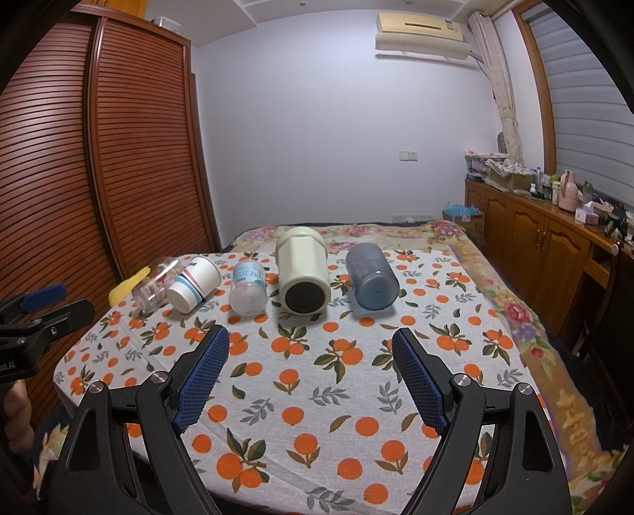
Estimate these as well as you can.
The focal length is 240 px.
Which side of the cream faceted tumbler near <300, 249> would I tap, left or right as seen in the image, to move it farther from the slatted wooden wardrobe near <135, 159>? Left
Suppose something hits the slatted wooden wardrobe near <135, 159> on the side opposite the cream faceted tumbler near <300, 249>. Does the slatted wooden wardrobe near <135, 159> move left or right in the image? Right
